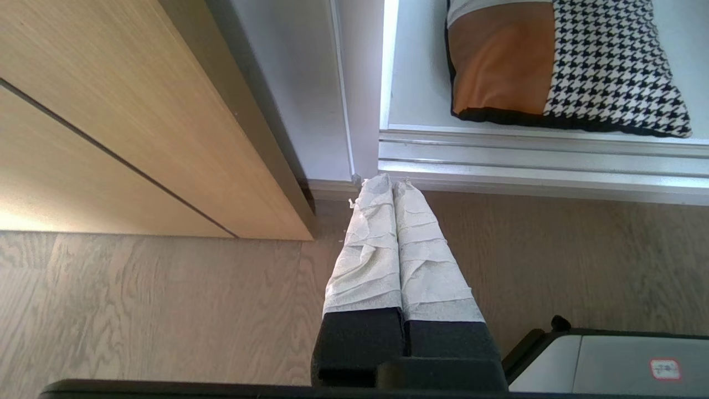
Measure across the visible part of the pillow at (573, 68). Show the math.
Actual size ≈ 37.0 cm
Endpoints: (450, 68), (669, 68)
Size in pixels = 669 - 450 = 219 px
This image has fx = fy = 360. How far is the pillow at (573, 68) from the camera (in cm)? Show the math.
Distance from the camera = focal length · actual size / size in pixels = 360 · 37.0 / 219 = 60.8 cm
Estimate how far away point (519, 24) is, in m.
0.619
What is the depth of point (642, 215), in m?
0.727
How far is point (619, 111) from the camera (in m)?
0.615
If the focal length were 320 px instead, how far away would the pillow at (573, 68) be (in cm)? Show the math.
Distance from the camera = focal length · actual size / size in pixels = 320 · 37.0 / 219 = 54.1 cm
